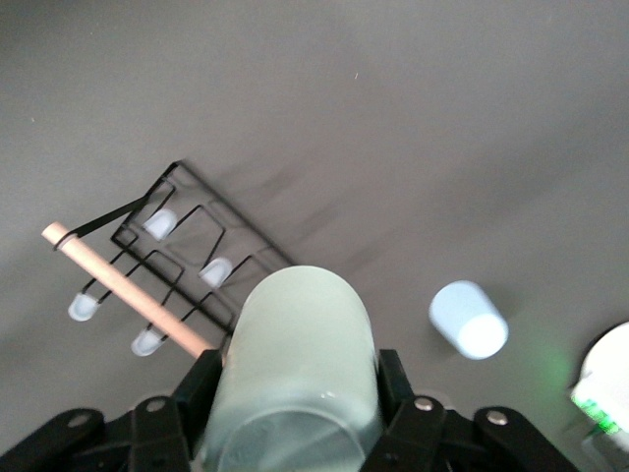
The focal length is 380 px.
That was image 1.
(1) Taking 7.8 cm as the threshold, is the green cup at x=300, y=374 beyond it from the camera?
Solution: yep
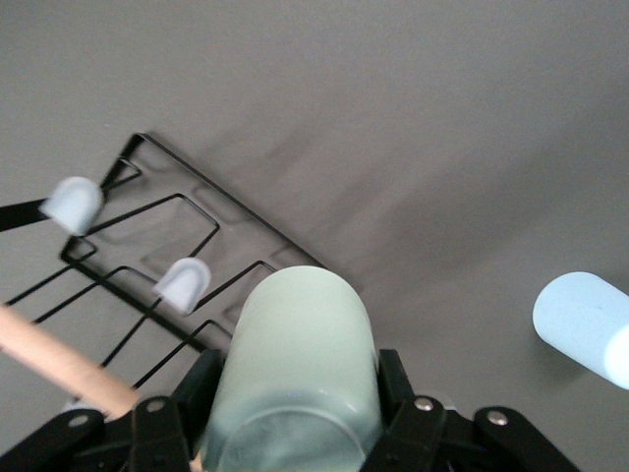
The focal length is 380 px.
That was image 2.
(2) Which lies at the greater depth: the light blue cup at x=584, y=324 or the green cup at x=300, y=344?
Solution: the light blue cup
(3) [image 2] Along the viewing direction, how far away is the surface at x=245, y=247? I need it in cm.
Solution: 32.8 cm
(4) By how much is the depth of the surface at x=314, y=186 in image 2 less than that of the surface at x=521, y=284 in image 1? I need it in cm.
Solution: 20.1 cm
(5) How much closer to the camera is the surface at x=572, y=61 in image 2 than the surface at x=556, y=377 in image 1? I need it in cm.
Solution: 26.2 cm
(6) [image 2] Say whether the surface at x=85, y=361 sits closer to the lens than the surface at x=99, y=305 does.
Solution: yep
